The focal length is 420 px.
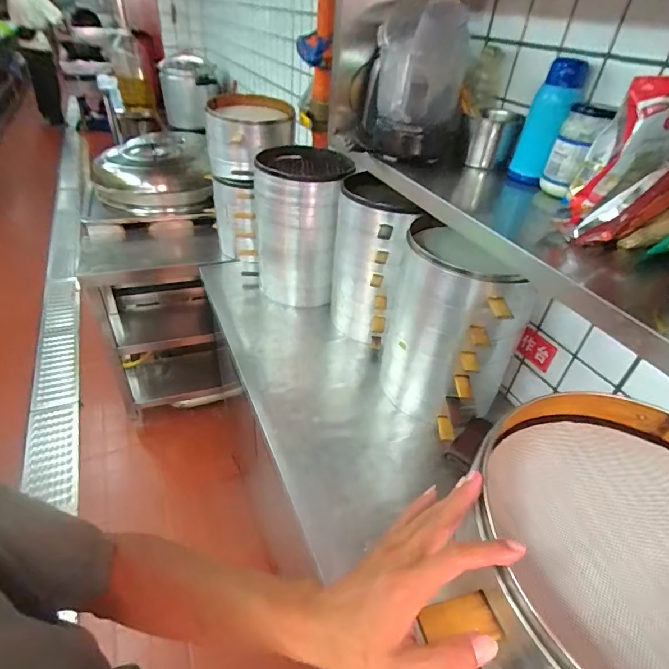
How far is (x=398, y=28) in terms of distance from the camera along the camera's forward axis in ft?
2.59

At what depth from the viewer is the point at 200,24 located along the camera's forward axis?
7.230 feet

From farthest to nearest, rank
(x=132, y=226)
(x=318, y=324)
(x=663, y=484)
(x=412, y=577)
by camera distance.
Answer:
(x=132, y=226)
(x=318, y=324)
(x=663, y=484)
(x=412, y=577)

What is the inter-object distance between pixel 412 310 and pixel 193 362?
1.28m

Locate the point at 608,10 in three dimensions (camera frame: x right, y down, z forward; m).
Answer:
(0.436, -0.515, 0.663)

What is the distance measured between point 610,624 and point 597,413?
198 mm

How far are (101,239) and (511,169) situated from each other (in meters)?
1.41

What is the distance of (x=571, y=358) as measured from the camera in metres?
0.87

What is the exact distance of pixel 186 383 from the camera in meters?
1.86

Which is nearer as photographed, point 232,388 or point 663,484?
point 663,484

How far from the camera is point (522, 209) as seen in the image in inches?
33.09

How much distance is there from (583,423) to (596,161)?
1.480 feet

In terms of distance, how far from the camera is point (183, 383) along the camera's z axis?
1.86 metres

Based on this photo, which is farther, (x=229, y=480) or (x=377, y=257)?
(x=229, y=480)

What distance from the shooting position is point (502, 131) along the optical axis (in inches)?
32.19

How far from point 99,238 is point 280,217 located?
2.599 ft

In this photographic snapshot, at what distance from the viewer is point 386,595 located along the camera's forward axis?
28.1 cm

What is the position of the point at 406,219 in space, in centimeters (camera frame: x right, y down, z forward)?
(16.4, -26.3, 95.6)

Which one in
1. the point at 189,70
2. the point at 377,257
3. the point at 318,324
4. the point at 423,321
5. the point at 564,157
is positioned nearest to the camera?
the point at 564,157

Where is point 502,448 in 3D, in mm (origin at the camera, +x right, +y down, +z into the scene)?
(161, 109, 399)

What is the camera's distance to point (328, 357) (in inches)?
46.85

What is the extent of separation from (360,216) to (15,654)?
95.2 centimetres

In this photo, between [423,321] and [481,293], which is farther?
[423,321]
